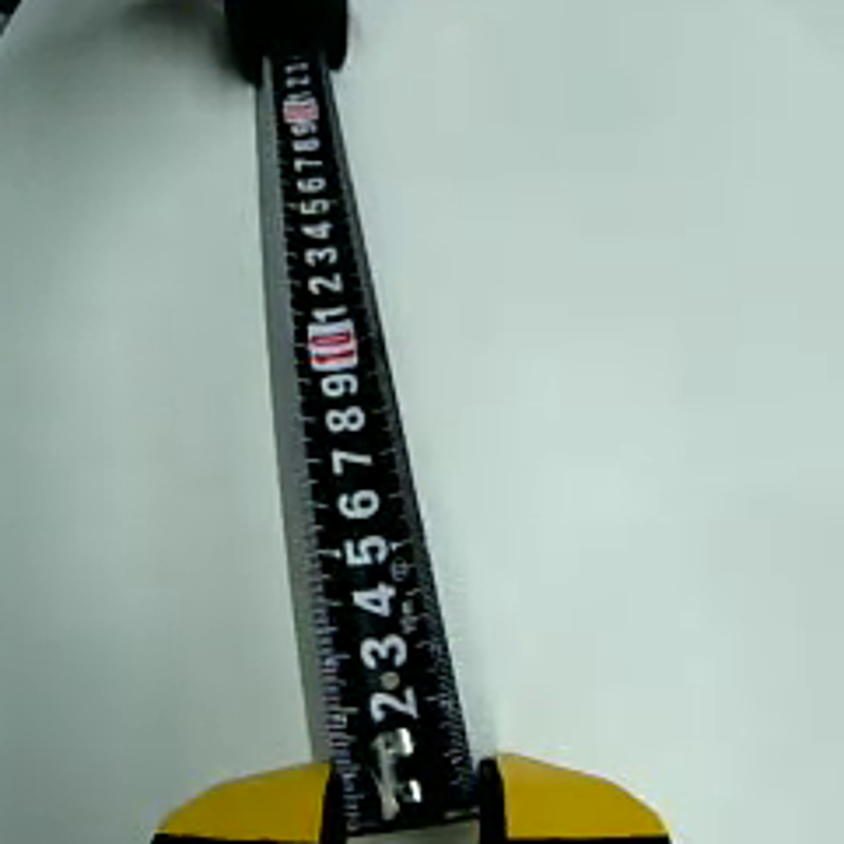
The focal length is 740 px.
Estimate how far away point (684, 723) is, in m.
0.124
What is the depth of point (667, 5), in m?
0.261
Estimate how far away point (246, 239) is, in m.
0.197
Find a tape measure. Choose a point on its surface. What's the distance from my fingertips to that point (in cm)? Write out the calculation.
Where the fingertips would meet: at (435, 737), depth ≈ 12.5 cm
Tape measure: at (372, 621), depth ≈ 13.3 cm
Ahead = object depth - fingertip depth = 13.3 - 12.5 = 0.8 cm
Right of the fingertips ≈ -1.1 cm
Down from the fingertips ≈ -2.0 cm
Straight-line distance = √(ahead² + right² + down²) = √(0.8² + (-1.1)² + (-2.0)²) = 2.4 cm
